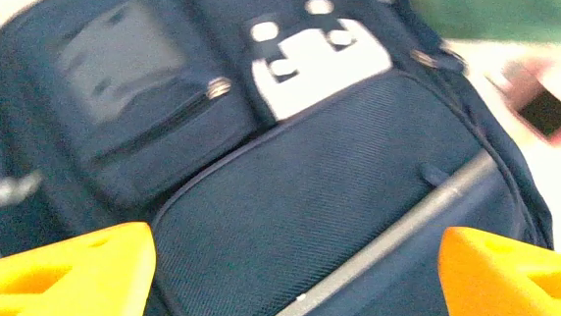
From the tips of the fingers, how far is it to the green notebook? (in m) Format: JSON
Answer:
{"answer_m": 0.425}
